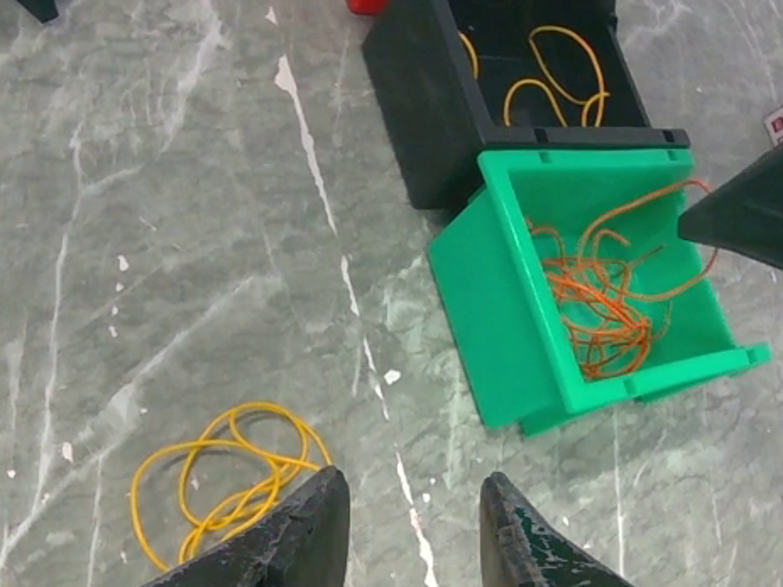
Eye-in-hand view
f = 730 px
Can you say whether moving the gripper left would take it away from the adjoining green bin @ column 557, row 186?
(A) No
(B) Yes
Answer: (B) Yes
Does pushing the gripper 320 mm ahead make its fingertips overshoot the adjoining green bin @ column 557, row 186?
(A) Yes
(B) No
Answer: (A) Yes
